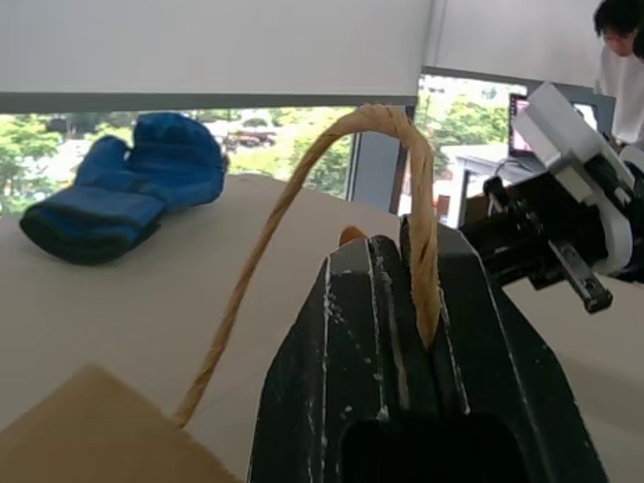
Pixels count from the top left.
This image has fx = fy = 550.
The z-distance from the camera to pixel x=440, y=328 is 6.4 cm.
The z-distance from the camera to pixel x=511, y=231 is 27.6 cm.
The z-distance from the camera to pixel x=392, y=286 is 7.1 cm.
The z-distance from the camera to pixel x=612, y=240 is 26.3 cm.
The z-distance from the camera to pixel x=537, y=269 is 27.8 cm.
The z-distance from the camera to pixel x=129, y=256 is 55.1 cm.
